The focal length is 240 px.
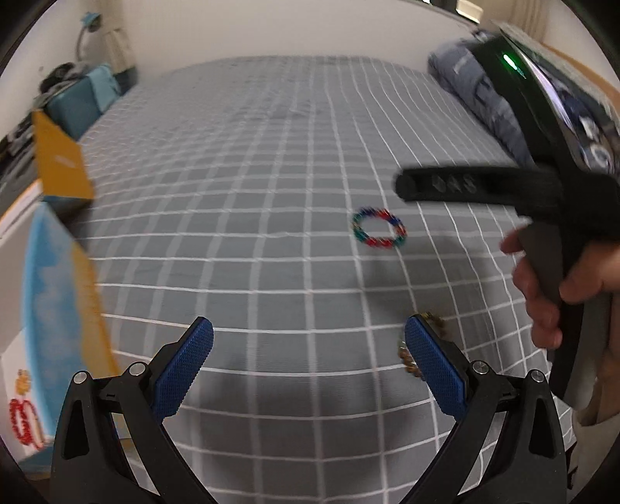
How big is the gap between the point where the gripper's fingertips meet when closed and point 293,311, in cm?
7.1

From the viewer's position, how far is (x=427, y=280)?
220mm

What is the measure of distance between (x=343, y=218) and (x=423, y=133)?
0.399 meters

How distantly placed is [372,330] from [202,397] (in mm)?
152

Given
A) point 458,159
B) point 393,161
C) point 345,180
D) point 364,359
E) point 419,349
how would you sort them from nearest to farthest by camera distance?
point 419,349 → point 364,359 → point 345,180 → point 393,161 → point 458,159

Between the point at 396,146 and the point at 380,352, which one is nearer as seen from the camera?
the point at 380,352

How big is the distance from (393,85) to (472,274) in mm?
764

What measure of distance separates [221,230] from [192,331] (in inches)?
7.01

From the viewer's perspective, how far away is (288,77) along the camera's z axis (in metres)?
0.647

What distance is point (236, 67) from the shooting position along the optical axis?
0.681 metres

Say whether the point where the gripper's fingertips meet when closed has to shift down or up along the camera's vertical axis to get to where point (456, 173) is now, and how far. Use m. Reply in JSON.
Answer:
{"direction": "up", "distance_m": 0.074}

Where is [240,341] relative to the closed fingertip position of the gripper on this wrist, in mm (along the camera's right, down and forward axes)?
(-55, 37, 51)

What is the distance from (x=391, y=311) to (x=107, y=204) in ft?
1.424

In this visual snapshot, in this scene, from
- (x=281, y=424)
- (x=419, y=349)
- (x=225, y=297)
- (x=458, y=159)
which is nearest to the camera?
(x=419, y=349)

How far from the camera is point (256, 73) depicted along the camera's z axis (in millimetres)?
657

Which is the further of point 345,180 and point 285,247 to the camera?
point 345,180

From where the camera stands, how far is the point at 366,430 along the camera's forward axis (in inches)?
5.54

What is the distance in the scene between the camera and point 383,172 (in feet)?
1.110

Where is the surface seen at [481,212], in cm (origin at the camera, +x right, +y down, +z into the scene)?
(26.9, -6.5, 29.4)

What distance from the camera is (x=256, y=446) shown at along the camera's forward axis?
0.435ft

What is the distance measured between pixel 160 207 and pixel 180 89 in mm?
673

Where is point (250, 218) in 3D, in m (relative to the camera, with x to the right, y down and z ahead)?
(-0.066, -0.042, 0.265)

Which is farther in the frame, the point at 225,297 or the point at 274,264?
the point at 274,264

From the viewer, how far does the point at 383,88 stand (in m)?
0.632

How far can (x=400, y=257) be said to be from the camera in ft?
0.778

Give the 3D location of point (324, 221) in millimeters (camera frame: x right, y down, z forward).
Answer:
(18, -38, 266)

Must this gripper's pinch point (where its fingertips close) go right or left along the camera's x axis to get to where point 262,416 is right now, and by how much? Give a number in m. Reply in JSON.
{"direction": "left", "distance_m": 0.034}
